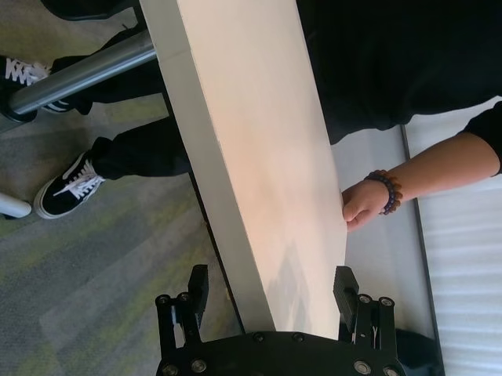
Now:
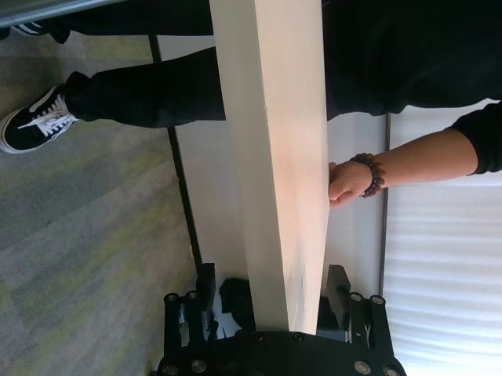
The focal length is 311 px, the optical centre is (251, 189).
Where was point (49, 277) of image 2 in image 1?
[91, 334]
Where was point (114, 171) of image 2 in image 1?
[144, 223]
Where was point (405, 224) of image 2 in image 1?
[445, 237]
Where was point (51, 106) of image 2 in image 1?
[80, 171]
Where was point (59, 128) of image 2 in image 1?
[89, 189]
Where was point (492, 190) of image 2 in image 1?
out of view
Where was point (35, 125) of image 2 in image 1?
[68, 190]
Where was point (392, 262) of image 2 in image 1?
[438, 280]
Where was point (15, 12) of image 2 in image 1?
[38, 97]
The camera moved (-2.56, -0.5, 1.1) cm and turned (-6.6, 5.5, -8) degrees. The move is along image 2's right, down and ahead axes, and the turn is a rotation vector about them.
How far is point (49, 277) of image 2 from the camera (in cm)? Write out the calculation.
In image 1: (91, 334)
Lens distortion: small
Corrected for the turn = (91, 334) rotated by (6.6, -5.5, 8) degrees = (42, 274)
Parallax in x = 42 − 49 = -7 px, too small to triangulate
Estimated depth ≈ 89.3 cm
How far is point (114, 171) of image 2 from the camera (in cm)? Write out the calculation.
In image 1: (144, 223)
Lens distortion: small
Corrected for the turn = (144, 223) rotated by (6.6, -5.5, 8) degrees = (108, 170)
Parallax in x = 108 − 114 = -6 px, too small to triangulate
Estimated depth ≈ 115.8 cm
